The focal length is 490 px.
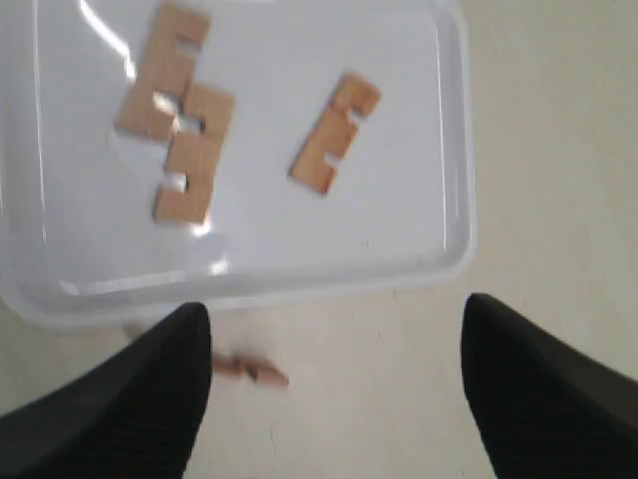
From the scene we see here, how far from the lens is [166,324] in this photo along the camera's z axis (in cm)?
10.2

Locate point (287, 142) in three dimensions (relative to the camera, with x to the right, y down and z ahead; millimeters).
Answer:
(-17, -44, 278)

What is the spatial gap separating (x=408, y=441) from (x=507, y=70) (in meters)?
0.259

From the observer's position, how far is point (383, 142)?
30.4 centimetres

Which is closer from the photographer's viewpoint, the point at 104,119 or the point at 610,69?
the point at 104,119

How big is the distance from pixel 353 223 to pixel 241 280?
0.248 feet

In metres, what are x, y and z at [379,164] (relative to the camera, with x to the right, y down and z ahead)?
(0.038, -0.035, 0.303)

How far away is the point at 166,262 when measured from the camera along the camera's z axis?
0.820ft

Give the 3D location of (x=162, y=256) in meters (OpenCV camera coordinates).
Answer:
(-0.078, 0.019, 0.249)

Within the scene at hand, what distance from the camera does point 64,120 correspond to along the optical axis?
23.3 centimetres

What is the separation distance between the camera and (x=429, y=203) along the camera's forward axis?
1.043ft

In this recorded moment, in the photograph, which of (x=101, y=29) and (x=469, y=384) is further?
(x=101, y=29)

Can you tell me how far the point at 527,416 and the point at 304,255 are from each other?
0.199 meters

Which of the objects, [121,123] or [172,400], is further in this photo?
[121,123]

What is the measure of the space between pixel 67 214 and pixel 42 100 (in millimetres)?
53

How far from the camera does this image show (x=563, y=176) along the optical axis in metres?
0.368

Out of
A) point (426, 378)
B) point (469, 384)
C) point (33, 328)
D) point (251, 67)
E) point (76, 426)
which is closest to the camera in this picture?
point (76, 426)

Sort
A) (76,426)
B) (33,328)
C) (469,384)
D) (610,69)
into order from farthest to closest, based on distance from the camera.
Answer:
(610,69)
(33,328)
(469,384)
(76,426)

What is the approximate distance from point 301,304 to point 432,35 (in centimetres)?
19.0

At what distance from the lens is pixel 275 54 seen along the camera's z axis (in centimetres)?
27.6

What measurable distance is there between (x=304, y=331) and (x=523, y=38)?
0.844ft

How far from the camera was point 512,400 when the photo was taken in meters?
0.094

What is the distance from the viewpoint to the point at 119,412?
7.2 cm
